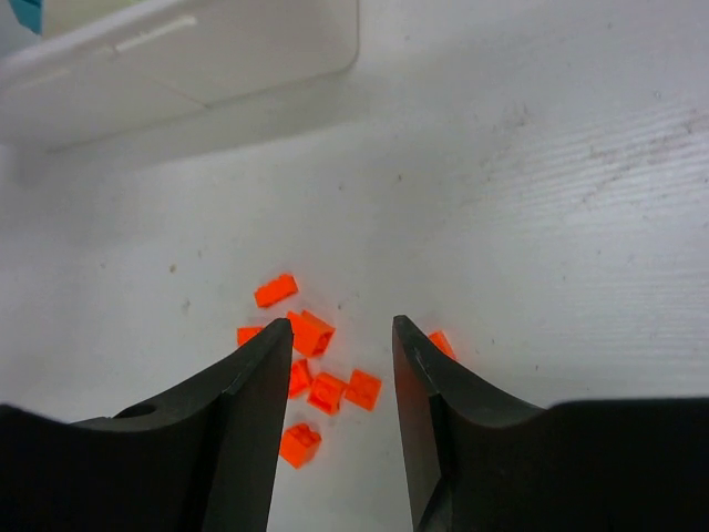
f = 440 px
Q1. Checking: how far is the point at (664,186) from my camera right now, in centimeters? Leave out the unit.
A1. 17.4

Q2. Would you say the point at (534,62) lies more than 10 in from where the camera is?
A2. No.

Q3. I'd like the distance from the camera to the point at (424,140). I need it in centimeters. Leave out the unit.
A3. 21.7

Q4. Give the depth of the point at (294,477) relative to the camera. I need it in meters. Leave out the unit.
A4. 0.239

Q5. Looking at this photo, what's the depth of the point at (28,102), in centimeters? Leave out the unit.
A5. 24.9

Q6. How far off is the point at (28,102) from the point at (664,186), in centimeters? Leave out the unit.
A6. 32.7

